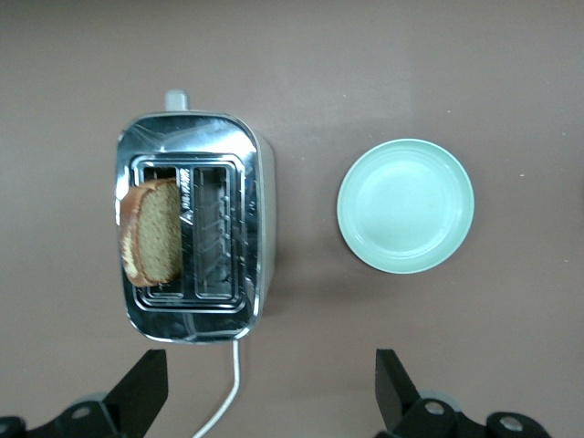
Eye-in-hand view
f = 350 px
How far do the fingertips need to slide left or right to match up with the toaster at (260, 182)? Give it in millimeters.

left by 26

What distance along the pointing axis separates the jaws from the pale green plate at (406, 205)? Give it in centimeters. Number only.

37.8

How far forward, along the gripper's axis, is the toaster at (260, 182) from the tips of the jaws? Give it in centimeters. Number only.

21.5

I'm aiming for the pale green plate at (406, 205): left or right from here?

right

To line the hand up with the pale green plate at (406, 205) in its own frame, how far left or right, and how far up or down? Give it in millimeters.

right by 179, up by 55

